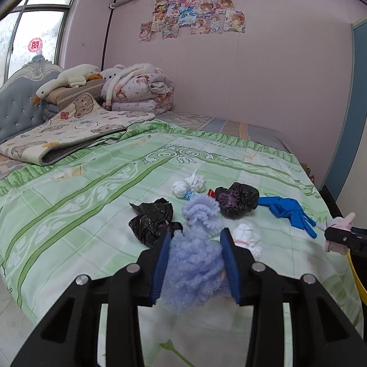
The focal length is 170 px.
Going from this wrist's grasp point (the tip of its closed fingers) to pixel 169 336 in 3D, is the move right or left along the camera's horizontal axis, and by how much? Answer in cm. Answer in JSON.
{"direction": "left", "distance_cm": 2.6}

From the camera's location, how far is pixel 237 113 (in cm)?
157.6

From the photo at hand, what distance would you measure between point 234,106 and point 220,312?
1.736 metres

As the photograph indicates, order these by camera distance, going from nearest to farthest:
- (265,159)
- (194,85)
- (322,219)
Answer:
(322,219) < (265,159) < (194,85)

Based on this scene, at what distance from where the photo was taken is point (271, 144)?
94.2 centimetres

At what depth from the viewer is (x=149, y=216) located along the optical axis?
0.242 metres

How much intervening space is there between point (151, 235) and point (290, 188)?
0.444 m

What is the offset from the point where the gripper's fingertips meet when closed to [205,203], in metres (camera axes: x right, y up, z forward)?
(0.027, 0.010, 0.147)

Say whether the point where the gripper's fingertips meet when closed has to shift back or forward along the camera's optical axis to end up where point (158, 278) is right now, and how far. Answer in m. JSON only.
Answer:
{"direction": "back", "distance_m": 0.055}

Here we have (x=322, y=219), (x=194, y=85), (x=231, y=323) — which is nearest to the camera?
(x=231, y=323)

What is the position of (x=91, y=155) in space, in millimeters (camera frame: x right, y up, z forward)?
(-336, 102, 561)

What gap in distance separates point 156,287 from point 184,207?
20.5 cm

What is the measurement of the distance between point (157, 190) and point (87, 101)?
1.349 metres

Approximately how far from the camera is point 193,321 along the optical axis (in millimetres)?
149

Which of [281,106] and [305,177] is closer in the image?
[305,177]

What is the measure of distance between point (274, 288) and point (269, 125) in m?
1.759

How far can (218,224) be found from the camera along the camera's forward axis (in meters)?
0.270

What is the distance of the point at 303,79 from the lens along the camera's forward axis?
1.123 m

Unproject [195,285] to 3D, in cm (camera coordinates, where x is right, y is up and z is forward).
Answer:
(0.6, -6.1, 9.2)

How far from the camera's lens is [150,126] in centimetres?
95.5

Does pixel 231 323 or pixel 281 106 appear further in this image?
pixel 281 106

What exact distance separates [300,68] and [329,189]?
1225 mm

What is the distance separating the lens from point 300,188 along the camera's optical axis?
484 mm

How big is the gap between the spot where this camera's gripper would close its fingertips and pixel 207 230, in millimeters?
149

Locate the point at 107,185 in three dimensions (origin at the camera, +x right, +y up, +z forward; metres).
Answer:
(-0.185, -0.004, 0.396)

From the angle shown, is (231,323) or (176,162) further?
(176,162)

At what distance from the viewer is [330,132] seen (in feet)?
3.960
